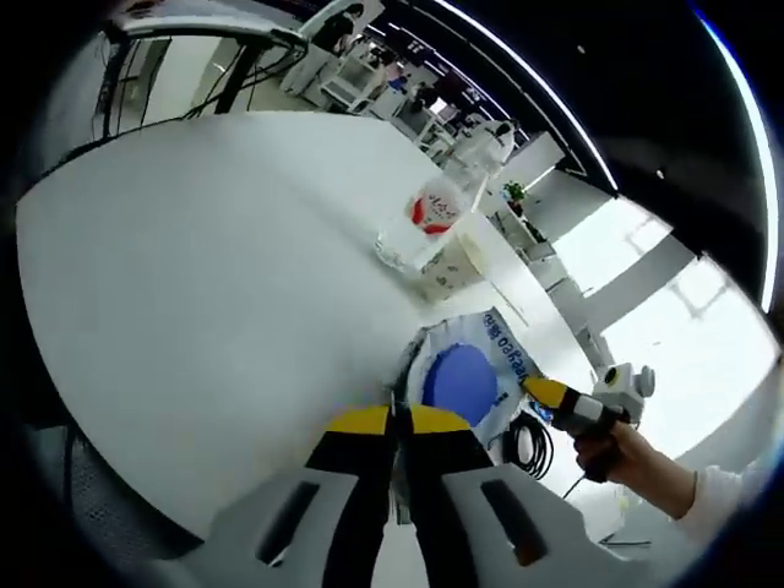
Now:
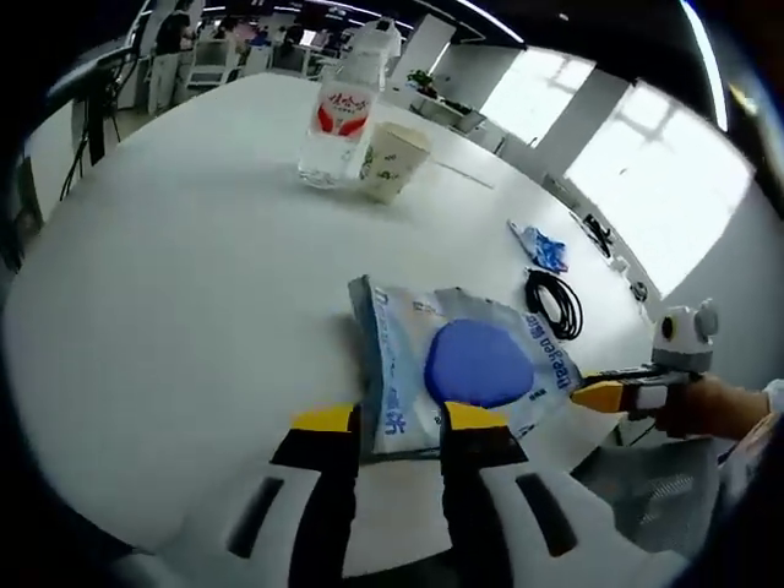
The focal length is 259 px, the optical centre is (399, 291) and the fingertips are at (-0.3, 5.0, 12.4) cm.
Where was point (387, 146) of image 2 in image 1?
[455, 257]
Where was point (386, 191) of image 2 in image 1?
[435, 294]
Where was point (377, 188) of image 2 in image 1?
[431, 287]
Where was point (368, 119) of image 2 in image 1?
[450, 228]
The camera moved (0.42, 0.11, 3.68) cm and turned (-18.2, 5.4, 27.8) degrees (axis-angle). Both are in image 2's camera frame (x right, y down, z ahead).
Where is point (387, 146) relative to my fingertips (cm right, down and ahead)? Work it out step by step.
Match in image 1: (455, 257)
Lens distortion: too large to triangulate
Depth ≈ 22.8 cm
Right of the camera ≈ -1.2 cm
Down from the camera ≈ -14.4 cm
From the fingertips = (right, down, depth) − fingertips = (-1.2, -14.4, 22.8) − (-0.3, 5.0, 12.4) = (-0.9, -19.4, 10.4) cm
Is that point where the fingertips would close? no
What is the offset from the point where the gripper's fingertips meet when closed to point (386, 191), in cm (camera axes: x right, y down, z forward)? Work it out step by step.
Match in image 1: (435, 294)
Lens distortion: small
With the camera's turn undone = (435, 294) rotated by (18.2, -5.4, -27.8) degrees = (389, 200)
Shift in y = 200 − 191 = 9 px, too small to triangulate
Depth ≈ 26.6 cm
Right of the camera ≈ -1.4 cm
Down from the camera ≈ -10.8 cm
From the fingertips = (right, down, depth) − fingertips = (-1.4, -10.8, 26.6) − (-0.3, 5.0, 12.4) = (-1.1, -15.8, 14.2) cm
Is that point where the fingertips would close? no
